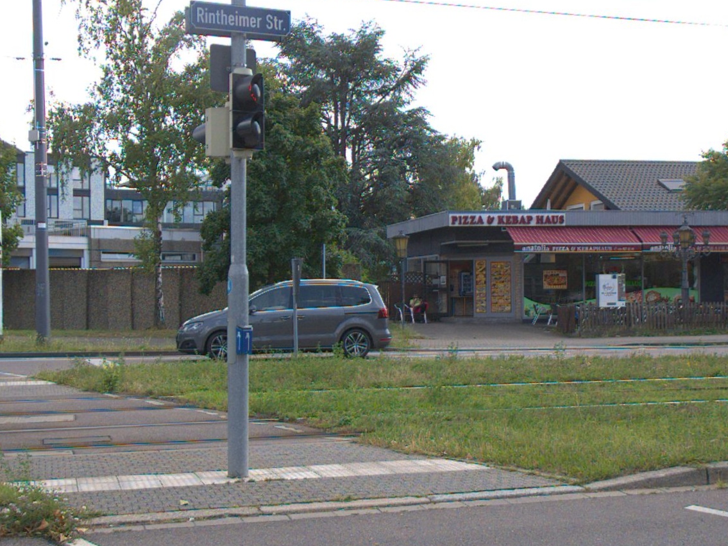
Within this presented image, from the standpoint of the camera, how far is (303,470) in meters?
8.28

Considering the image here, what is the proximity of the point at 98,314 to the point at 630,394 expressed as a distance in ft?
99.3

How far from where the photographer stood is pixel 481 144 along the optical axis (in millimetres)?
78350

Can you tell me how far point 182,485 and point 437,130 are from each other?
2273 inches

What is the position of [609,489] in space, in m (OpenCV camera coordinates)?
(1.77, 1.49, 7.48)

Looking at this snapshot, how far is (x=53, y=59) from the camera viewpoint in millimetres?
26386

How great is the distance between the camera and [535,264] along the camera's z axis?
154 ft

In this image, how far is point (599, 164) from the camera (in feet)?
166

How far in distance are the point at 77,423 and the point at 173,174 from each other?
23.2 meters

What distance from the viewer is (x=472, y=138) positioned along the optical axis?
77156 millimetres

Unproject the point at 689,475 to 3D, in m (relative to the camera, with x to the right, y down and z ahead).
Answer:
(2.42, 1.44, 7.71)

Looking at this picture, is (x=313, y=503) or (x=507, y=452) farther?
(x=507, y=452)

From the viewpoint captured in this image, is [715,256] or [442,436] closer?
[442,436]

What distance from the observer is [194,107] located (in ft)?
117

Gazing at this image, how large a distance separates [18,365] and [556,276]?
74.0 ft

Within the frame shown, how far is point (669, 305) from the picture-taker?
34235mm

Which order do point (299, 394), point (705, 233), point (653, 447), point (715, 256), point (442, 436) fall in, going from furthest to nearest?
point (715, 256)
point (705, 233)
point (299, 394)
point (442, 436)
point (653, 447)

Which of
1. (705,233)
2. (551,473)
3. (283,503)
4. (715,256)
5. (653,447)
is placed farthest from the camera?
(715,256)

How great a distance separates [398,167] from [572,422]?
178 feet

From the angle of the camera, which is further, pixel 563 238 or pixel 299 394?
pixel 563 238

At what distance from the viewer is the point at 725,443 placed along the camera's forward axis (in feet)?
29.3

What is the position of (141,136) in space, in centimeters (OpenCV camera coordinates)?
(-776, -454, 3613)

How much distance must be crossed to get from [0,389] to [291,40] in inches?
376
